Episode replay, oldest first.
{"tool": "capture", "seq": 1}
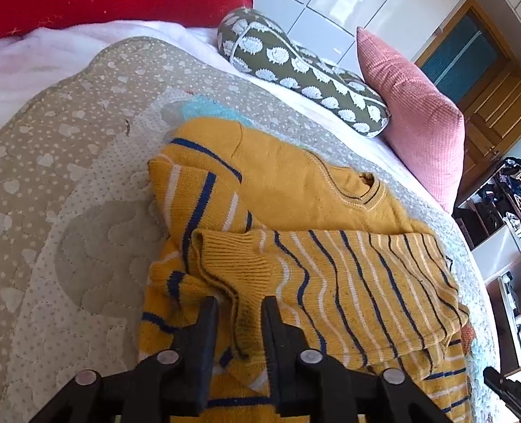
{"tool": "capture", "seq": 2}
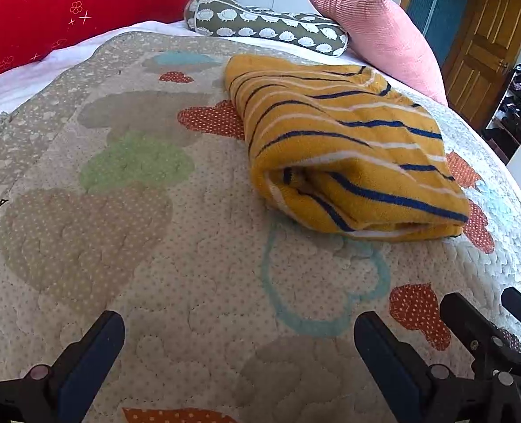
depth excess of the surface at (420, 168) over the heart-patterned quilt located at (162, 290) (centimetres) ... 4.9
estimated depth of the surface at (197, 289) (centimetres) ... 13.6
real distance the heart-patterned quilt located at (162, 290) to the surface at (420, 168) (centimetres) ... 19.4
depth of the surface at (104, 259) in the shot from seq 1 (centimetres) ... 13.7
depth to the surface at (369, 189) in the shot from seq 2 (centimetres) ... 14.7
